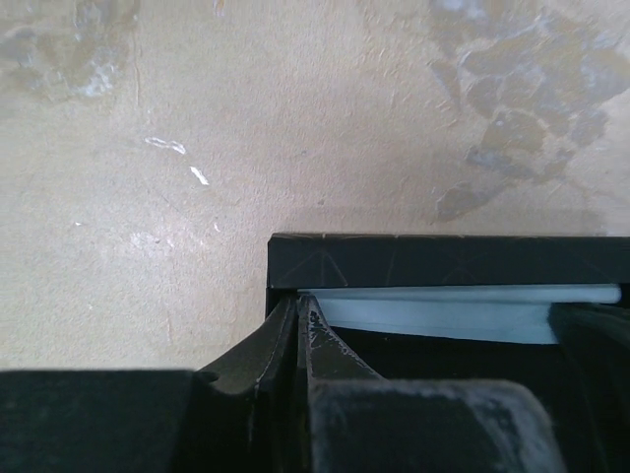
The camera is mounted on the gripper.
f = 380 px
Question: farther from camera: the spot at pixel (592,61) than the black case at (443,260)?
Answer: yes

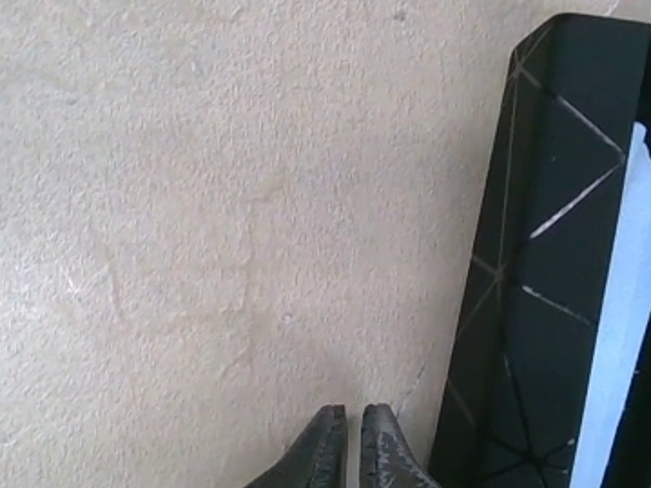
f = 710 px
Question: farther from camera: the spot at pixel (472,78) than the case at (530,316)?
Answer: yes

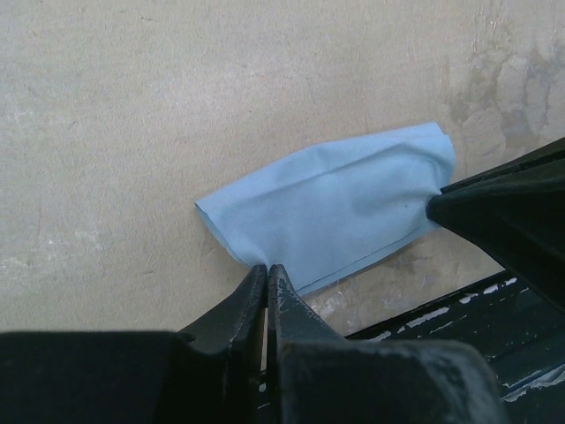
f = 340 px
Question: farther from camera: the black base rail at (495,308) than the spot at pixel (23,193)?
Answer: yes

